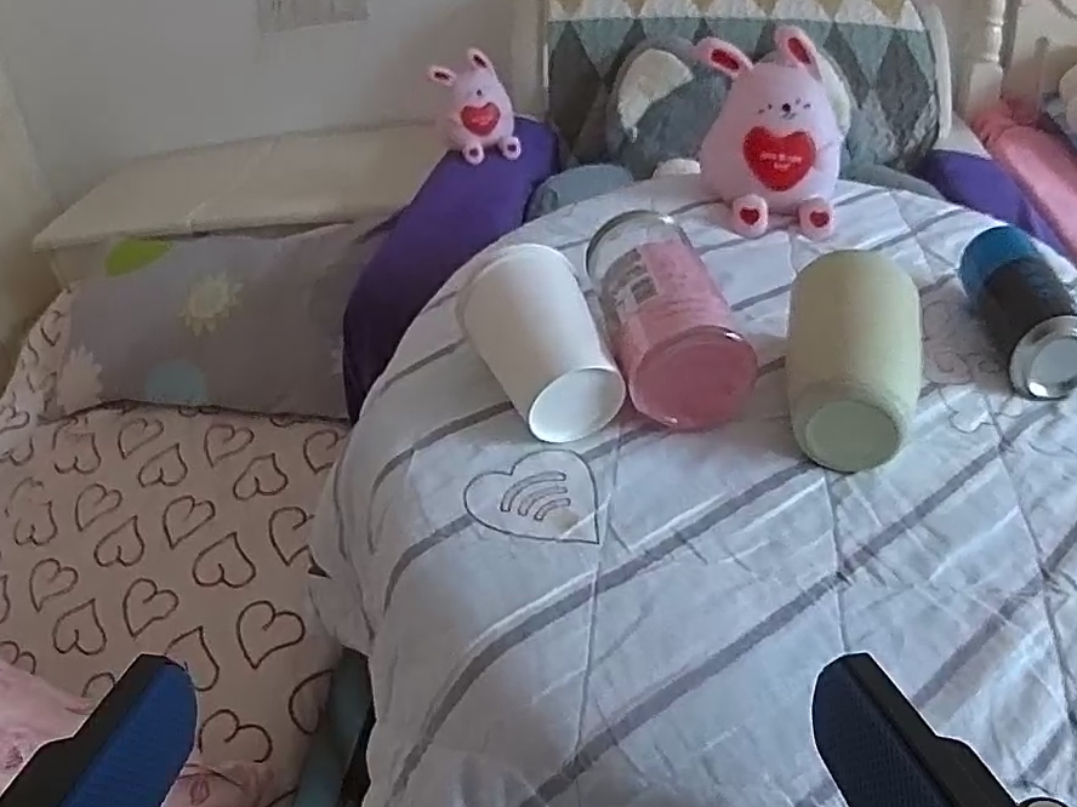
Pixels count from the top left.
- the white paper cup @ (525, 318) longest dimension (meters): 0.11
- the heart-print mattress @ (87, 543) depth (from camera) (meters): 0.96
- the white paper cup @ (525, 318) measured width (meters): 0.06
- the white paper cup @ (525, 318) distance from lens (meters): 0.37
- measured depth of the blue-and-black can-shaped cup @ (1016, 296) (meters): 0.36
